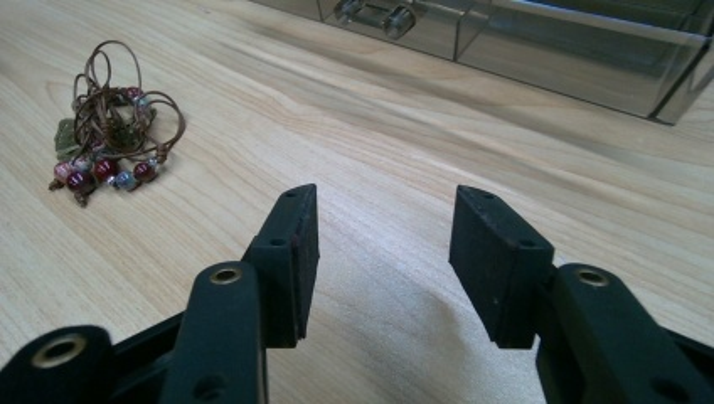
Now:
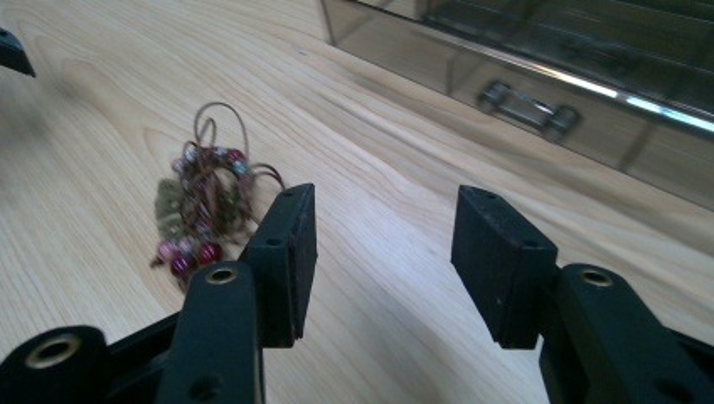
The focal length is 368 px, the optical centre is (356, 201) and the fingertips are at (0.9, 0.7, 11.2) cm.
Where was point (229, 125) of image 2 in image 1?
[124, 62]
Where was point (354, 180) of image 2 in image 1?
[247, 106]
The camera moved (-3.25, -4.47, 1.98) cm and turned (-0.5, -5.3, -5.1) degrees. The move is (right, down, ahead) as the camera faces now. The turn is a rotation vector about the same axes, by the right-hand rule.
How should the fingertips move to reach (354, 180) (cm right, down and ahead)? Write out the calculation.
In image 1: (247, 106)
Lens distortion: small
With the camera's turn undone = (247, 106) rotated by (0.5, 5.3, 5.1) degrees = (292, 97)
Disparity in y = 97 - 180 = -83 px
Pixels from centre = 97 - 201 = -104 px
Depth = (focal length * move down - pixels from centre * move ahead) / disparity = (368 * (-4.47) - (-104) * 1.98) / (-83) = (-1644.96 - (-205.92)) / (-83) = -1439.04 / (-83) = 17.3 cm
Right of the camera = (x - centre x) * depth / focal length = (354 - 356) * 17.3 / 368 = -0.1 cm
Down from the camera = (y - centre y) * depth / focal length = (180 - 201) * 17.3 / 368 = -1.0 cm
Offset = (right, down, depth) - fingertips = (-0.1, -1.0, 17.3) - (0.9, 0.7, 11.2) = (-1.0, -1.7, 6.1) cm
Between the fingers? no
